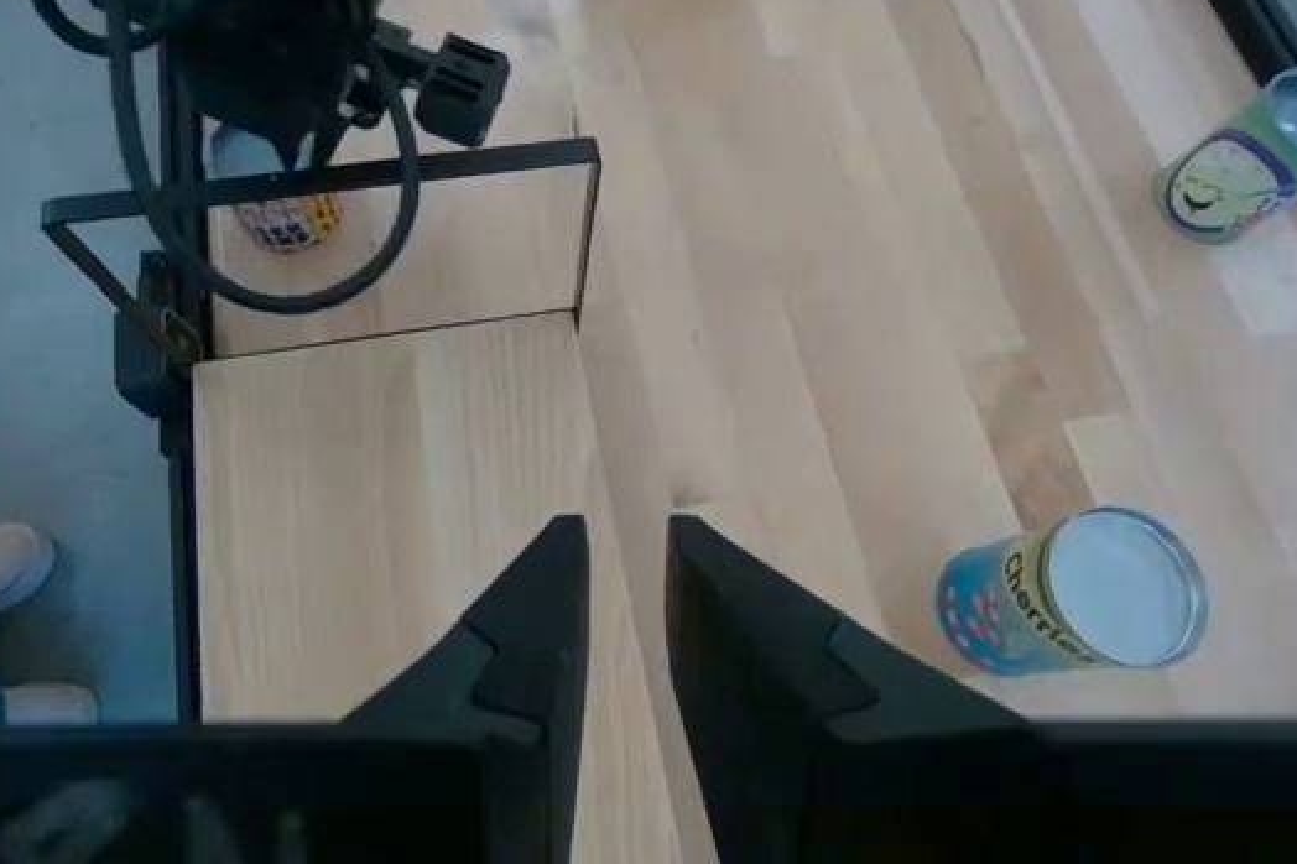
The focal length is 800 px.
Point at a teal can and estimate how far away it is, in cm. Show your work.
Location: (1283, 147)
Endpoints: (1237, 115), (1290, 202)
Apparent span = sqrt((1290 - 1237)^2 + (202 - 115)^2) = 102 px
Physical span ≈ 5.9 cm
Depth = focal length * physical span / apparent span = 800 * 5.9 / 102 = 46.3 cm
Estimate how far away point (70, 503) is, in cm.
122.8
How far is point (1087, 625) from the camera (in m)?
0.33
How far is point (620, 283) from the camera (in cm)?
48.3
